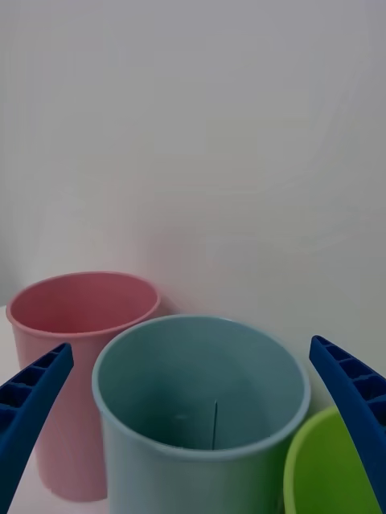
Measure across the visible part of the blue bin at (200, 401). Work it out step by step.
Physical size ≈ 13.6 cm
Edges: (100, 414), (306, 414)
Size in the image = 306 − 100 = 206 px
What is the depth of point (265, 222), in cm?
29.3
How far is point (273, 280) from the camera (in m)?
0.300
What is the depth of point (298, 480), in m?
0.187
